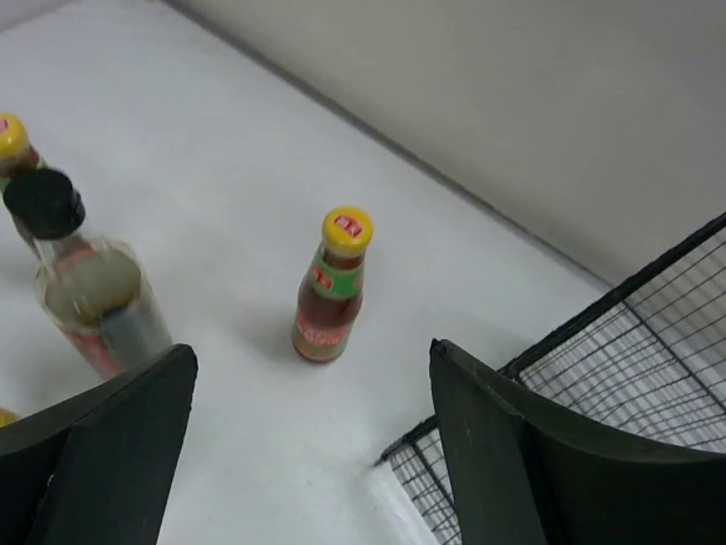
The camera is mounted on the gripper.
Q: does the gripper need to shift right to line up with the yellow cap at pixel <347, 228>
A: yep
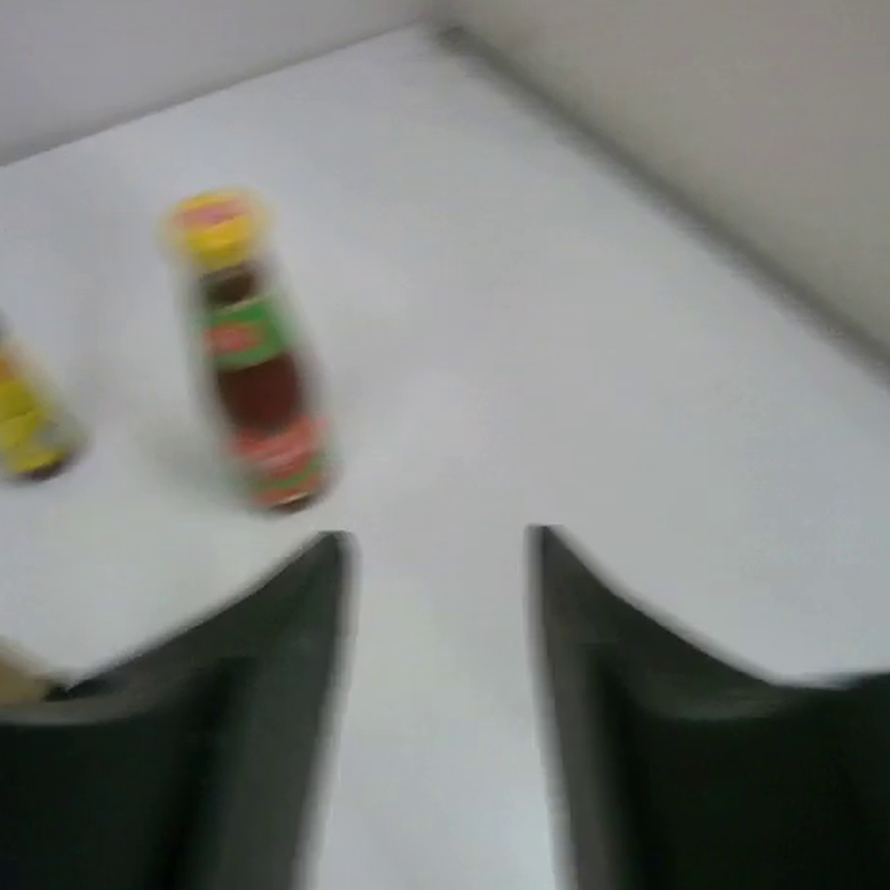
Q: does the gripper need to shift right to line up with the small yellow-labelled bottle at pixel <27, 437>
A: nope
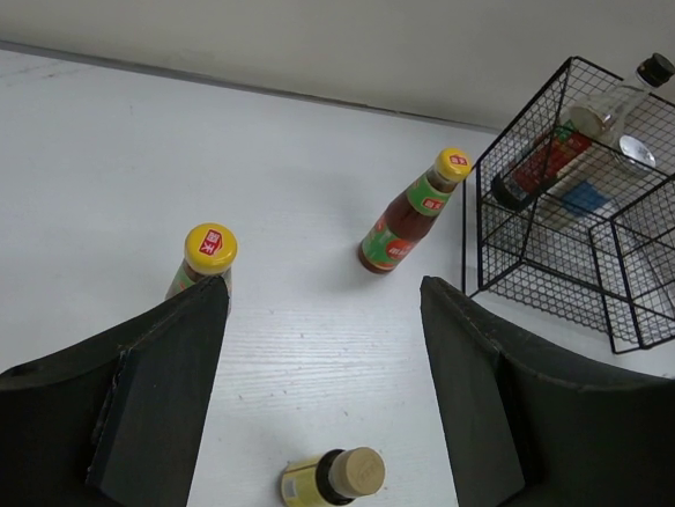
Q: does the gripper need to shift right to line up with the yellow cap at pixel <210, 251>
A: nope
